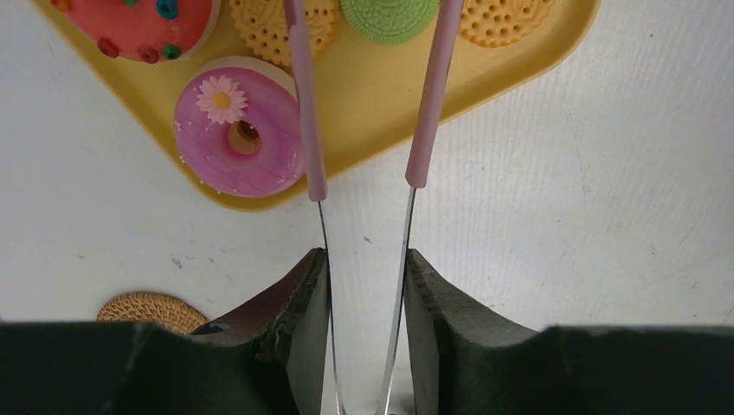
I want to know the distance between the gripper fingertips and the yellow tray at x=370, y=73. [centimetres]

The yellow tray at x=370, y=73 is 9.5 centimetres away.

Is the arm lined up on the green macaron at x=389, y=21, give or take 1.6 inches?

no

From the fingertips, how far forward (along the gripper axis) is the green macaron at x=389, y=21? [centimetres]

The green macaron at x=389, y=21: 9.1 centimetres.

